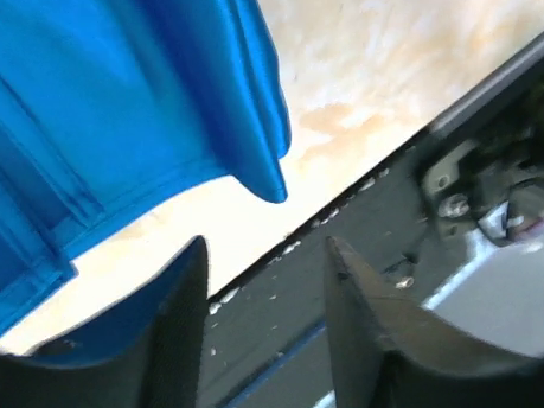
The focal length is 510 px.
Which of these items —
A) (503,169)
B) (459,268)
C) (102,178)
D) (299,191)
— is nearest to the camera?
(102,178)

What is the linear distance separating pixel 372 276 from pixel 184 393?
0.151 feet

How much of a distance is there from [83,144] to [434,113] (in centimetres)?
18.2

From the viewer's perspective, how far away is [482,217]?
316mm

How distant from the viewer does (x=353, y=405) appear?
0.306 feet

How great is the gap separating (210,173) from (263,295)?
7.7 centimetres

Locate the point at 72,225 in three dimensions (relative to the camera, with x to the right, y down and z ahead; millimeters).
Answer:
(-74, 8, 189)

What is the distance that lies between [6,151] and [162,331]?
0.12 meters

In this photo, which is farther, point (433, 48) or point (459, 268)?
point (459, 268)

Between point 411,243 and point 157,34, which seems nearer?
point 157,34

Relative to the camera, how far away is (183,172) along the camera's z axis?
0.669ft

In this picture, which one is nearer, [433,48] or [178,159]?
[178,159]

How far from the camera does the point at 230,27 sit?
176 millimetres

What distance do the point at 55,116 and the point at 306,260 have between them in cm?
14.3

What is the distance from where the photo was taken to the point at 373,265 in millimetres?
294

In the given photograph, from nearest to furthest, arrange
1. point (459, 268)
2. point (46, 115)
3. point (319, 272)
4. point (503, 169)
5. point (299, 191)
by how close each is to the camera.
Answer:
point (46, 115) → point (299, 191) → point (319, 272) → point (503, 169) → point (459, 268)

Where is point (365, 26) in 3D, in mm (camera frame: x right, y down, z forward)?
(41, -78, 223)

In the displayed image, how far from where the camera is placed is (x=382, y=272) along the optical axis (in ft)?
0.99

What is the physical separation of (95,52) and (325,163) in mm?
118

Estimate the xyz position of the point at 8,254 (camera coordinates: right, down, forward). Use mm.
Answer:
(-93, 18, 180)

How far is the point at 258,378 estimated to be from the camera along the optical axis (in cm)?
28.1

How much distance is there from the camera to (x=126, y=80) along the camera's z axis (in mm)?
176

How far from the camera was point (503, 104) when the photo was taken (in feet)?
0.95
